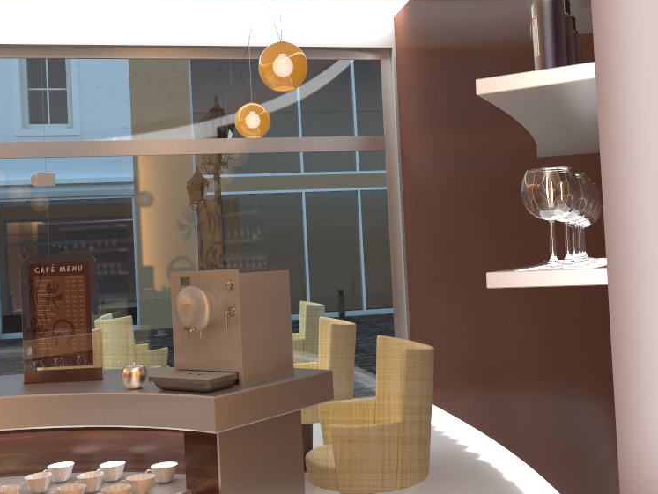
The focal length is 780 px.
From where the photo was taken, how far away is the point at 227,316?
2.28m

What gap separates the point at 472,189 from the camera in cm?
578

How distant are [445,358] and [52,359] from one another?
4.52 m

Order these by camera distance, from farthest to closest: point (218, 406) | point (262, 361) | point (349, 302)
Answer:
1. point (349, 302)
2. point (262, 361)
3. point (218, 406)

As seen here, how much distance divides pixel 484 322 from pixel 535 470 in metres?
1.22

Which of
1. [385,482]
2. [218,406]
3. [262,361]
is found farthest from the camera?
[385,482]

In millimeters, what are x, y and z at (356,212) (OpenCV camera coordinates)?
(267, -335, 7621)

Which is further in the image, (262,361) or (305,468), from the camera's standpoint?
(305,468)

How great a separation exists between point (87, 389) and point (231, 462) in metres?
0.50

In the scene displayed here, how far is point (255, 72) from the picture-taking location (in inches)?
294

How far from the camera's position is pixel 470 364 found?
237 inches

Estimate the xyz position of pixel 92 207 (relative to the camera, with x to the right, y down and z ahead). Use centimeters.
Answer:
(-215, -36, 714)

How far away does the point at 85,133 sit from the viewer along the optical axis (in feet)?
23.4

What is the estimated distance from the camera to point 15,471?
249 centimetres

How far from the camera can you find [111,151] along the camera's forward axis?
7.17 meters

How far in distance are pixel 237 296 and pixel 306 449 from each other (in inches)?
141

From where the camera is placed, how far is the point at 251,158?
7.44 m

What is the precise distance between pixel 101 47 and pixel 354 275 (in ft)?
10.4

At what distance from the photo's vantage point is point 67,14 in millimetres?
7051

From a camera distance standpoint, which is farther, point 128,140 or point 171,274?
point 128,140

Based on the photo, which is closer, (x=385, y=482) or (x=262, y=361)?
(x=262, y=361)

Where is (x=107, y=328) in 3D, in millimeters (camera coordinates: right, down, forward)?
(-2016, 744, 7136)

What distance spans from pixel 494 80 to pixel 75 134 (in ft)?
20.0
